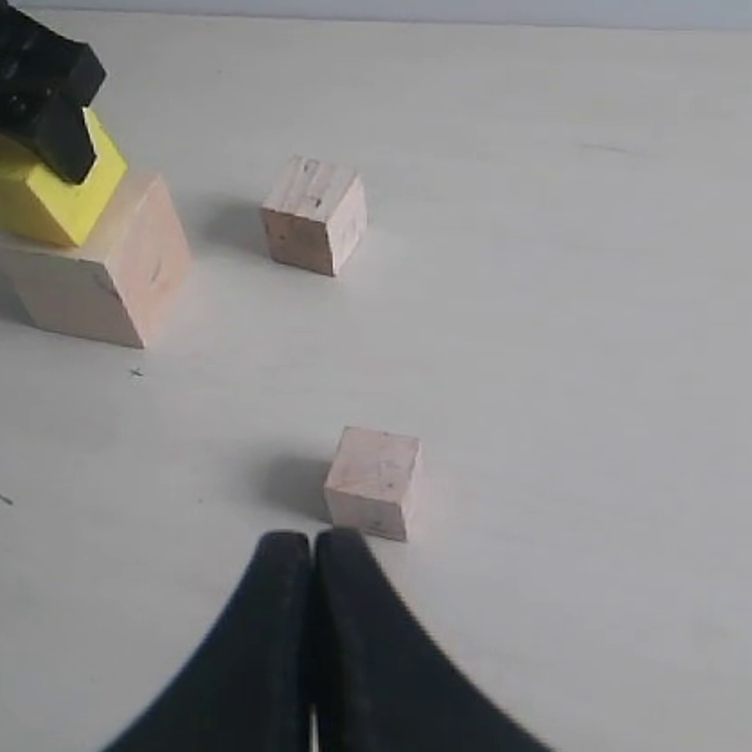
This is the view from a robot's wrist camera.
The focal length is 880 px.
The remaining forward travel before the fingers are even with the yellow cube at pixel (2, 177) is 36 centimeters.
The remaining forward travel before the fingers are even with the pale wood cube at pixel (313, 213) is 43 centimeters.
To bring the tool in line with the yellow cube at pixel (2, 177), nudge it left.
The lateral offset of the pale wood cube at pixel (313, 213) from the gripper fingertips is 1 centimeter right.
